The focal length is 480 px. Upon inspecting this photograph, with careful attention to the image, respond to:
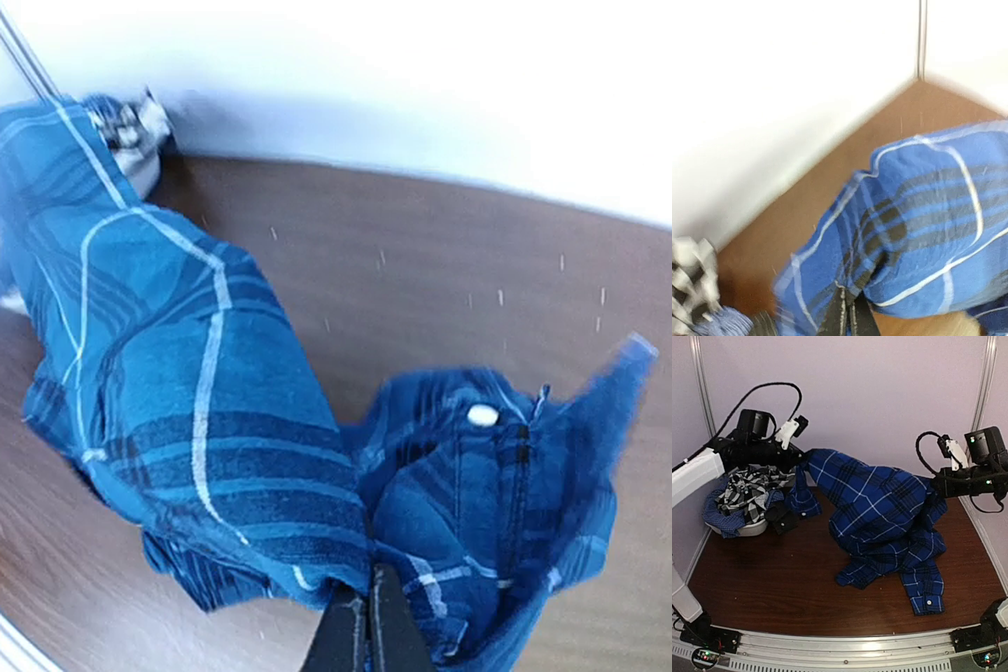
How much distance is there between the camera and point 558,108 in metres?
0.44

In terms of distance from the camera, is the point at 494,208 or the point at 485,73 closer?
the point at 485,73

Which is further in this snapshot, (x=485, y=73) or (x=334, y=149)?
(x=334, y=149)

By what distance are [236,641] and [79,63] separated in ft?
2.77

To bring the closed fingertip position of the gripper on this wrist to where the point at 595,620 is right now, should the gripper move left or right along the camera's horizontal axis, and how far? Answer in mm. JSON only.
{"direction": "right", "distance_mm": 208}

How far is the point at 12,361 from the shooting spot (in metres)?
0.58

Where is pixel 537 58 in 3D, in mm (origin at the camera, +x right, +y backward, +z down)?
(206, -401, -288)

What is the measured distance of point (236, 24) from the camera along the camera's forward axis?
49.2 centimetres

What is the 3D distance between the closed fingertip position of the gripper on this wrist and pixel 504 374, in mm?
372

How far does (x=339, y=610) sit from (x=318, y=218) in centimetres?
53.7

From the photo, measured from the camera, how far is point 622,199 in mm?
500

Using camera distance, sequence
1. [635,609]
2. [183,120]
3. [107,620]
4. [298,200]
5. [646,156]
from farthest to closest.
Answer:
1. [183,120]
2. [298,200]
3. [646,156]
4. [107,620]
5. [635,609]

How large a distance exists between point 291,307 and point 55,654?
1.561ft

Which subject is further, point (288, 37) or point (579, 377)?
point (288, 37)

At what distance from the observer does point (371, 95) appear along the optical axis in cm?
52.8

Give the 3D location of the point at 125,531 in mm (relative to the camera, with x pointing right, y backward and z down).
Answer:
(-218, -428, 199)

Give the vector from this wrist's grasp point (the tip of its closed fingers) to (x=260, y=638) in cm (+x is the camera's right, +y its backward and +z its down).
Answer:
(-7.6, -26.4, 21.2)

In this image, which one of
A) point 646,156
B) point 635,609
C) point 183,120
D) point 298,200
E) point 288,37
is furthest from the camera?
point 183,120

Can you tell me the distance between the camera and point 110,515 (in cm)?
44.0

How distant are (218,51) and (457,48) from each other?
0.31 metres

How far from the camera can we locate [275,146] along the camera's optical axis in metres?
0.66

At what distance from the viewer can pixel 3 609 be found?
1.317 ft

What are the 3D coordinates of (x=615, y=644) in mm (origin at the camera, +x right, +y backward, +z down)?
(231, -291, 261)

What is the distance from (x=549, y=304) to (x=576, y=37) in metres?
0.28

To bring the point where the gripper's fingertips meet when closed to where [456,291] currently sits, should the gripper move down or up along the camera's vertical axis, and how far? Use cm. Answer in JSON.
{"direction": "up", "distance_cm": 10.0}

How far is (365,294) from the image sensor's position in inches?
19.94

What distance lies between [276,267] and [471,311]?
0.747ft
